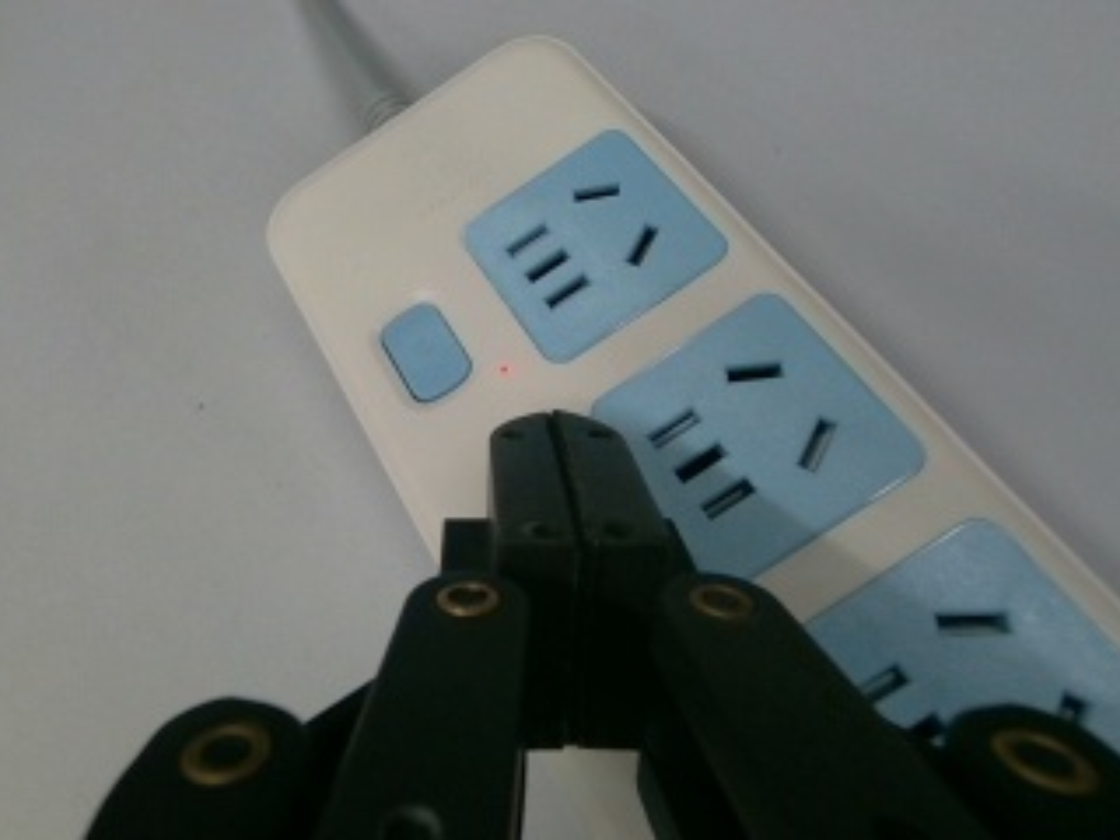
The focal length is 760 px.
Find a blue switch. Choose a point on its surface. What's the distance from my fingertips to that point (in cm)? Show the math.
Where the fingertips would meet: pixel (531, 464), depth ≈ 11.2 cm
Blue switch: pixel (425, 351), depth ≈ 12.8 cm
Forward = object depth − fingertip depth = 12.8 − 11.2 = 1.6 cm
Right of the fingertips ≈ -1.7 cm
Down from the fingertips ≈ -1.8 cm
Straight-line distance = √(forward² + right² + down²) = √(1.6² + (-1.7)² + (-1.8)²) = 2.9 cm
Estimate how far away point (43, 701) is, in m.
0.158
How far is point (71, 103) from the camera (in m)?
0.229
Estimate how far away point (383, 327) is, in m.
0.132
